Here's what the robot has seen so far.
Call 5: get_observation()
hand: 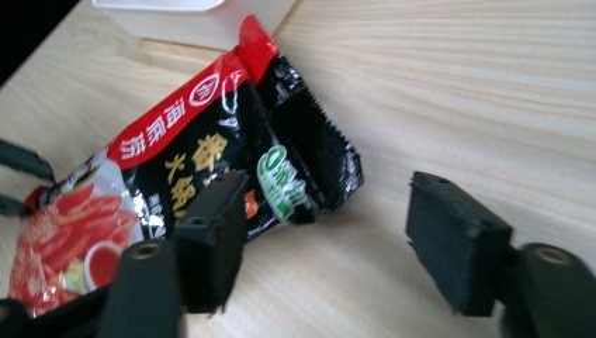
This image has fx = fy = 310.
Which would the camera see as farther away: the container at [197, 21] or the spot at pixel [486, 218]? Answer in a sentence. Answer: The farther one is the container at [197, 21].
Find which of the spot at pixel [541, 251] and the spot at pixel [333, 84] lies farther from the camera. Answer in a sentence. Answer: The spot at pixel [333, 84] is further away.
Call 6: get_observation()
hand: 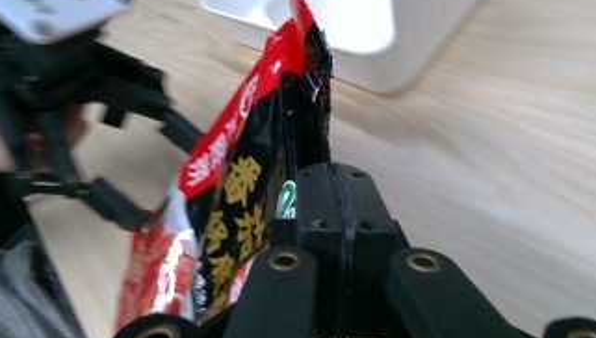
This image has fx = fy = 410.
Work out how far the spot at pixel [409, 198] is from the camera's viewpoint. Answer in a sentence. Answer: It's about 9.6 inches away.
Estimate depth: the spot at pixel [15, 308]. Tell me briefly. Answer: 13.1 inches.
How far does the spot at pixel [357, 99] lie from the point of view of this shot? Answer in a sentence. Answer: Its depth is about 11.8 inches.
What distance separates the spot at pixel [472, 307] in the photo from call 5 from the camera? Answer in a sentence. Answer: I'd estimate 2.9 inches.
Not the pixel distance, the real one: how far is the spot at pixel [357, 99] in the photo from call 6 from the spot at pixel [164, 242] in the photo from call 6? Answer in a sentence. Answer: I get 6.7 inches.
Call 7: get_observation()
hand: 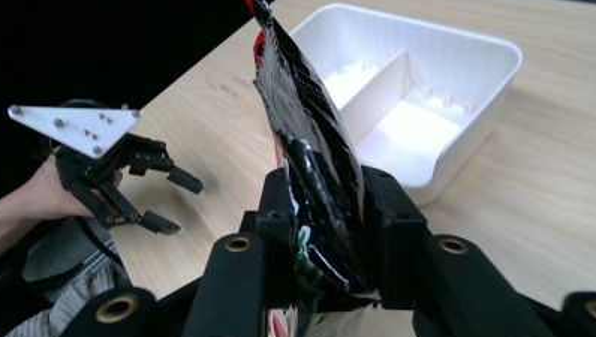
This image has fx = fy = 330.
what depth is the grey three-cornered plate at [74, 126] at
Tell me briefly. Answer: Maybe 11.2 inches.
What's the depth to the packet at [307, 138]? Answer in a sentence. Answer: The packet at [307, 138] sits about 3.1 inches away.
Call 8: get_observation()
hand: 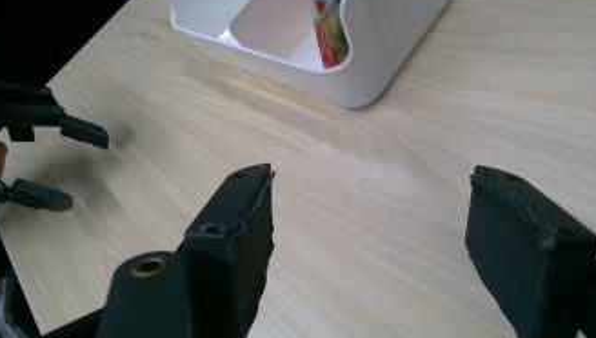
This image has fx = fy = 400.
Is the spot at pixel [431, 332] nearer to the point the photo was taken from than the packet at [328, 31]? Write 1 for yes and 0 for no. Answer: 1
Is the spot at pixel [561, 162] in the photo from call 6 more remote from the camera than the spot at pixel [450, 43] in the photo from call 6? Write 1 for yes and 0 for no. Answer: 0
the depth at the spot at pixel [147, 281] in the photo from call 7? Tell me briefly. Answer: Around 14.5 inches.
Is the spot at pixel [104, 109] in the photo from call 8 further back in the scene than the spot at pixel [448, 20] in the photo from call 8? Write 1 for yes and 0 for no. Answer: 1
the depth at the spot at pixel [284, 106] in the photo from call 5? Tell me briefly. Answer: Depth: 6.4 inches.
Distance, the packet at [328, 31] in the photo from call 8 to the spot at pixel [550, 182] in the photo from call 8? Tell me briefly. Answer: roughly 5.7 inches
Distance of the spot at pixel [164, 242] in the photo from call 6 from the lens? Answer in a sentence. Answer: It's about 8.6 inches away.
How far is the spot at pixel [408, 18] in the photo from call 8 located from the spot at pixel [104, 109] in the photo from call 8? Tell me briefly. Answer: About 14.0 inches, straight-line.
